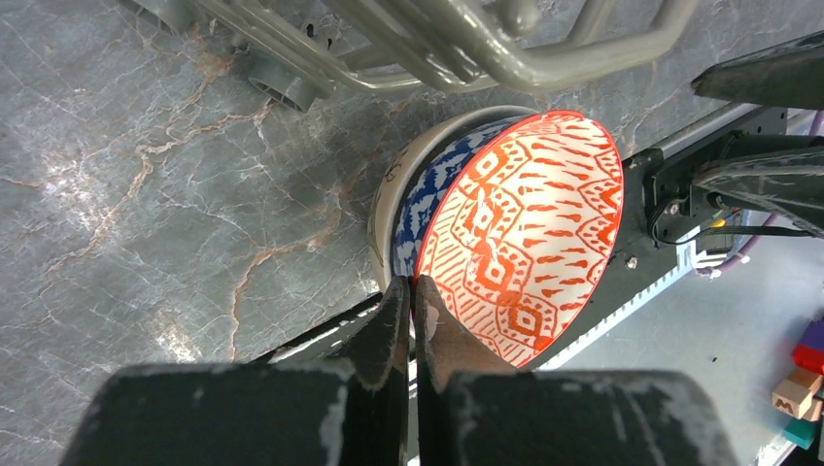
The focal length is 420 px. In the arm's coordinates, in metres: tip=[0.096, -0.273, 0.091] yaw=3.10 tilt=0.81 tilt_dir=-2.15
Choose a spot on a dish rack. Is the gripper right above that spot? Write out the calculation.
Dish rack: pixel (444, 43)
Spot straight below the gripper: (339, 240)
Error right in the image ≈ -0.029 m, ignoring height (the point only appears right of the landing spot because of the viewpoint)
Error up in the image ≈ 0.065 m
Image right, in the arm's axes = (cos(yaw), sin(yaw)) = (cos(3.10), sin(3.10)) = (-0.999, 0.042)
Image up, in the arm's axes = (-sin(yaw), cos(yaw)) = (-0.042, -0.999)
Move = error right * image right + error up * image up = -0.029 * (-0.999, 0.042) + 0.065 * (-0.042, -0.999) = (0.026, -0.066) m
Target = tip + move = (0.096, -0.273) + (0.026, -0.066) = (0.122, -0.339) m
Distance to move = sqrt(0.026^2 + (-0.066)^2) = 0.071 m
Lined up (within 0.02 m)? 0.071 >= 0.02, so no
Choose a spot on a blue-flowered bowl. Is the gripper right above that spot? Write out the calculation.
Blue-flowered bowl: pixel (419, 208)
Spot straight below the gripper: (339, 240)
Error right in the image ≈ 0.002 m
Error up in the image ≈ 0.028 m
Image right, in the arm's axes = (cos(yaw), sin(yaw)) = (cos(3.10), sin(3.10)) = (-0.999, 0.042)
Image up, in the arm's axes = (-sin(yaw), cos(yaw)) = (-0.042, -0.999)
Move = error right * image right + error up * image up = 0.002 * (-0.999, 0.042) + 0.028 * (-0.042, -0.999) = (-0.003, -0.028) m
Target = tip + move = (0.096, -0.273) + (-0.003, -0.028) = (0.093, -0.301) m
Distance to move = sqrt((-0.003)^2 + (-0.028)^2) = 0.028 m
Lined up (within 0.02 m)? 0.028 >= 0.02, so no
